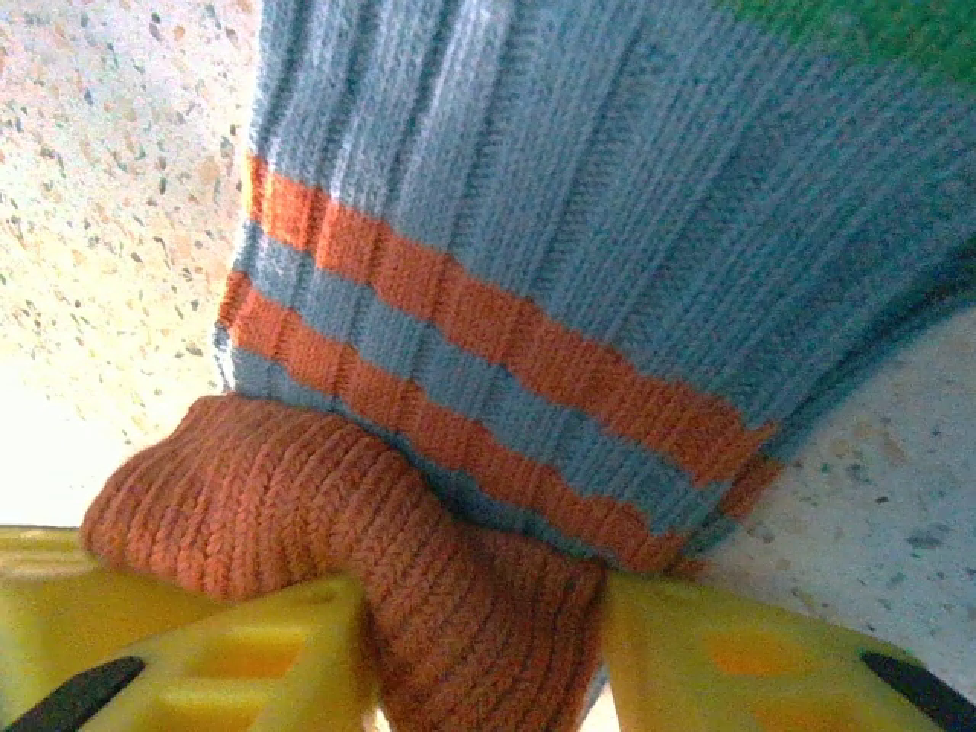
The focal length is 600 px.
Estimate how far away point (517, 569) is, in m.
0.082
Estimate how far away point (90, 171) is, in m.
0.113
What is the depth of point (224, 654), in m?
0.069
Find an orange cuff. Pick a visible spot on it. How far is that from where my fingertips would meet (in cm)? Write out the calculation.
Where the fingertips would meet: pixel (499, 593), depth ~ 9.3 cm
Orange cuff: pixel (266, 496), depth ~ 8.0 cm
Forward = object depth - fingertip depth = 8.0 - 9.3 = -1.3 cm
Right of the fingertips ~ -3.2 cm
Down from the fingertips ~ -1.8 cm
Total distance = sqrt(forward**2 + right**2 + down**2) = sqrt((-1.3)**2 + (-3.2)**2 + (-1.8)**2) = 3.9 cm
